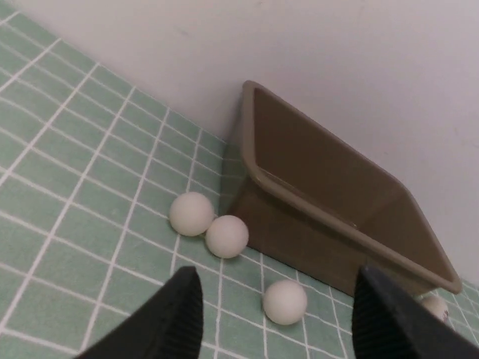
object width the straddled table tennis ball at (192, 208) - 40 millimetres.
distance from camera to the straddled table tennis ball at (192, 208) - 401 millimetres.
